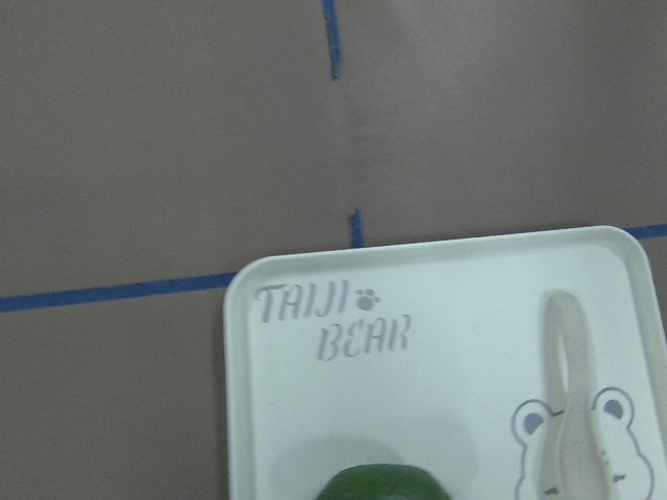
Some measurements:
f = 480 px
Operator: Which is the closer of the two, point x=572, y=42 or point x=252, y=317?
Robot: I'd say point x=252, y=317.
